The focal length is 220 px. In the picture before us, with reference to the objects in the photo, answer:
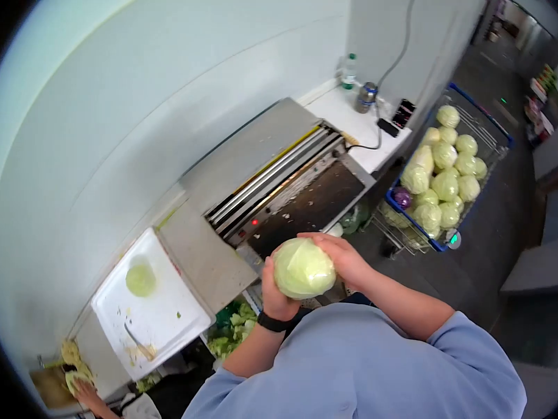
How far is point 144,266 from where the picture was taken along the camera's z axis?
2.233 feet

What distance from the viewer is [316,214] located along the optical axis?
633 millimetres

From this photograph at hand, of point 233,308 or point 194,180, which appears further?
point 233,308

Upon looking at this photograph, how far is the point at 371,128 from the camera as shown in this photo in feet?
2.728

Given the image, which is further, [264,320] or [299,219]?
[299,219]

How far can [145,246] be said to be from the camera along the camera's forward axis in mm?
725

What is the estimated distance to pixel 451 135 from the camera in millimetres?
784

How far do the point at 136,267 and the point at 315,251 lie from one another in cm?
71.0

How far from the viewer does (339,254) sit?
0.343 m

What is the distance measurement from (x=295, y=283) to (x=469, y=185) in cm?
94.4

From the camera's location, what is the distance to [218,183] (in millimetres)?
746

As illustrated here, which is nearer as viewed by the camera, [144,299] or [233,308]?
[144,299]

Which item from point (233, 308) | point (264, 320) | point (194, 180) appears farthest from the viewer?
point (233, 308)

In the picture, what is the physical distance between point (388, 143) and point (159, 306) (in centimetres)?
113.6

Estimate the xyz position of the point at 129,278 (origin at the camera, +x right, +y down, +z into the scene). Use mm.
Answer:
(-590, 270, 660)

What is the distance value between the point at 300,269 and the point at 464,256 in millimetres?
2764

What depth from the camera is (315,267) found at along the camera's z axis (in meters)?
0.327

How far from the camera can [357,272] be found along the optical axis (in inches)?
12.72

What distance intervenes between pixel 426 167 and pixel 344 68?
58.2 centimetres

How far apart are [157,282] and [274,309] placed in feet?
1.860

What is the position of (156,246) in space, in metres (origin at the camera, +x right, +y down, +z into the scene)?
(-0.474, 0.142, 0.725)

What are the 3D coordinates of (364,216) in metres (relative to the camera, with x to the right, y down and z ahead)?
(0.560, 0.048, 1.338)

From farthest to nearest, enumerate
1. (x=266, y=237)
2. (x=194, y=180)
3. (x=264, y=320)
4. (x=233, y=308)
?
(x=233, y=308) > (x=194, y=180) > (x=266, y=237) > (x=264, y=320)
